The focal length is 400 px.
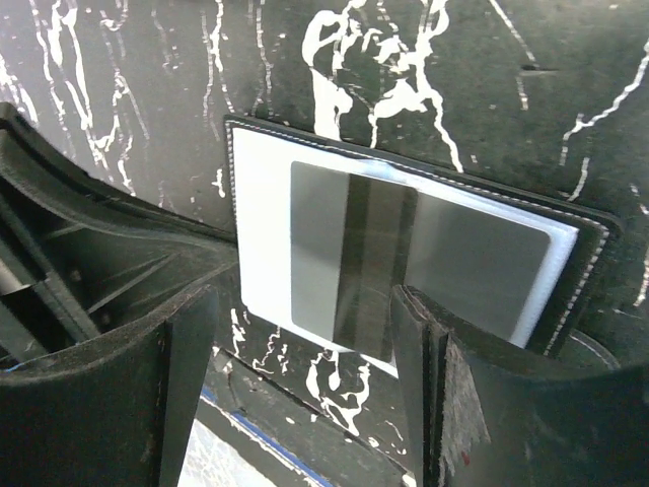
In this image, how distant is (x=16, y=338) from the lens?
0.154 metres

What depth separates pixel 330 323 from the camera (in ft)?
0.621

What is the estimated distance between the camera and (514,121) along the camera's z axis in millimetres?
120

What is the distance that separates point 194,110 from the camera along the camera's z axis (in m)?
0.203

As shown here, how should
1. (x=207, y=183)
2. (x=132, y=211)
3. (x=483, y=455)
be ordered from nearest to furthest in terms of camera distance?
(x=483, y=455)
(x=132, y=211)
(x=207, y=183)

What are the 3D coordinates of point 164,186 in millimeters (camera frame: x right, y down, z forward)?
(-100, -38, 248)

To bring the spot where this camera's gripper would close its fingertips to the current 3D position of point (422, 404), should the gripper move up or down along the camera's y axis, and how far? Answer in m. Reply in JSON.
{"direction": "down", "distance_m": 0.026}

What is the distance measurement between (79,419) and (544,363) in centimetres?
7.9

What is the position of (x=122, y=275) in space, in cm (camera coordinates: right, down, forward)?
(-9.5, 1.3, 18.5)

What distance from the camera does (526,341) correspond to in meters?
0.138

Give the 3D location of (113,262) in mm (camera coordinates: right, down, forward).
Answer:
(-97, 7, 180)

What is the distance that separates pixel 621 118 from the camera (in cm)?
10.4

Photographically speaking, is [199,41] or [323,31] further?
[199,41]

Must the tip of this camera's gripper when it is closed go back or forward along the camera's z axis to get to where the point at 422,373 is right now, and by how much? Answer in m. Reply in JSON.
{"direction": "back", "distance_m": 0.041}

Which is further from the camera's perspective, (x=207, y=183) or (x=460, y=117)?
(x=207, y=183)

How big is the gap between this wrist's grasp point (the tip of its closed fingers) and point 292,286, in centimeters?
4.4

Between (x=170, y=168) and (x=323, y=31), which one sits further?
(x=170, y=168)

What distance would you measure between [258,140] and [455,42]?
0.284 ft

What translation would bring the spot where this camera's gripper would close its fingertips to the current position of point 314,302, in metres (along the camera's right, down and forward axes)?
(0.003, 0.009, 0.040)

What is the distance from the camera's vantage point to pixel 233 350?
28.2 centimetres

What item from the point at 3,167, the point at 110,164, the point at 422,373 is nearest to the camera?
the point at 422,373

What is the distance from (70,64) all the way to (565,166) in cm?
29.1

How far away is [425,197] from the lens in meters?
0.138

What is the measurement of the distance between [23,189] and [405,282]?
0.140 m

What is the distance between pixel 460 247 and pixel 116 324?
16.4 cm

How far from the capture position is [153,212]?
0.193m

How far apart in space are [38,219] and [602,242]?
0.627 feet
